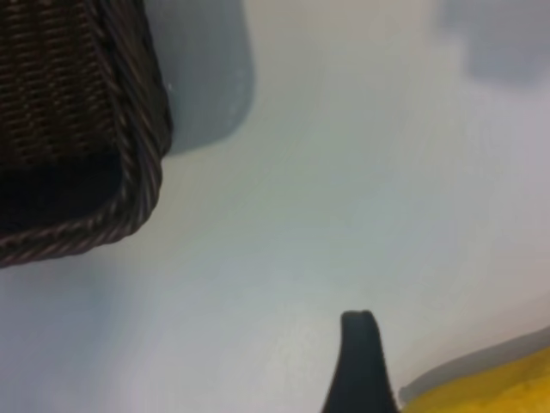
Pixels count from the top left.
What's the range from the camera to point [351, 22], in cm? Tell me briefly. About 23.6 cm.
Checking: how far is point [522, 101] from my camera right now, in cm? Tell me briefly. Around 22.4 cm.
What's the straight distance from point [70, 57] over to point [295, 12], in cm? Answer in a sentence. That's roughly 12.9 cm.
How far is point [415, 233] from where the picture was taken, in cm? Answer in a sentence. The depth is 23.7 cm.
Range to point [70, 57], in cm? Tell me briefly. About 25.3 cm from the camera.
